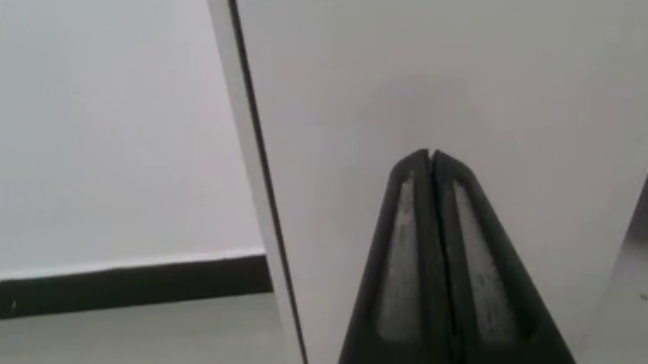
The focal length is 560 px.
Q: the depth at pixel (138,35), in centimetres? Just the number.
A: 51.5
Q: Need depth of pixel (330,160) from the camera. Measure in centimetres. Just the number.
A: 27.7
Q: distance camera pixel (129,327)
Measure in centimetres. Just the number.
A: 70.0
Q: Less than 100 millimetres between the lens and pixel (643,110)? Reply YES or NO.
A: NO
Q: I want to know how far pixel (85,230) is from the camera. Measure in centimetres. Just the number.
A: 65.7
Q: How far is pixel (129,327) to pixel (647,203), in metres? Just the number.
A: 0.620
